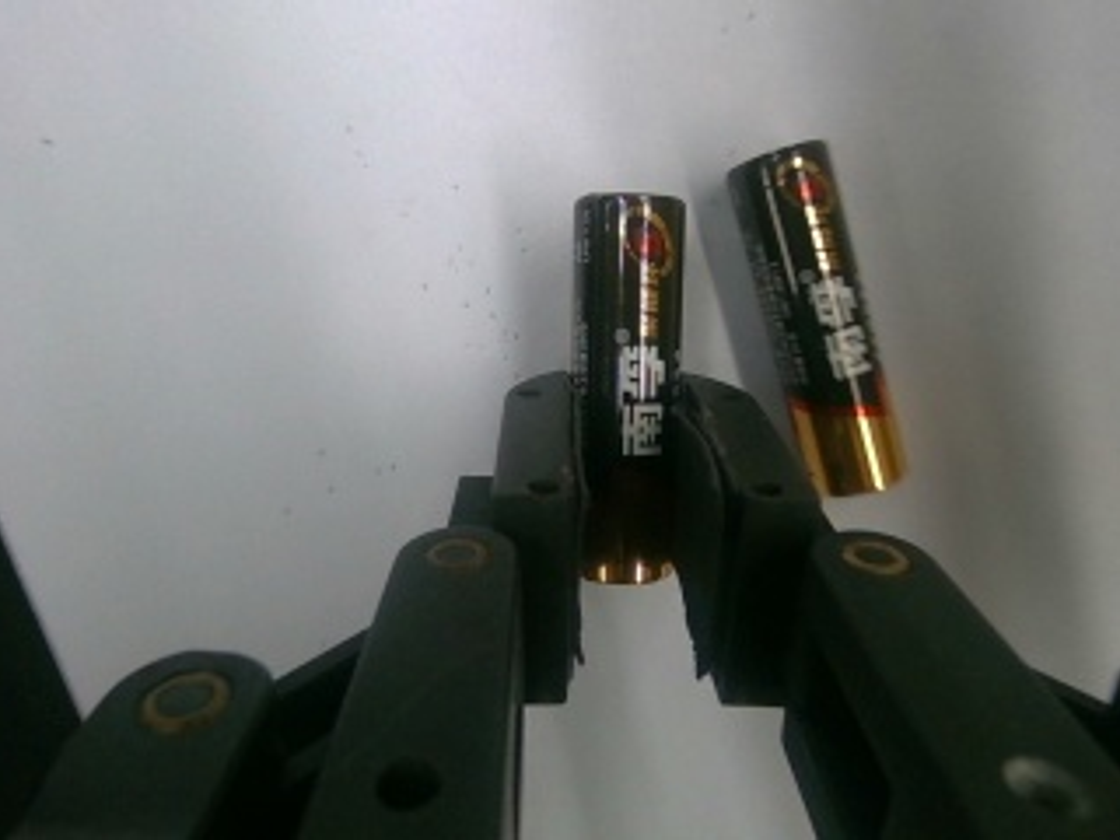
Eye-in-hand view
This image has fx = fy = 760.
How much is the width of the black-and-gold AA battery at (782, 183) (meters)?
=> 0.013
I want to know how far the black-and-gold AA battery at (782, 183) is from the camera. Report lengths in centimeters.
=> 10.0
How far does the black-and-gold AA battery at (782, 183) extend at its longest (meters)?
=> 0.048
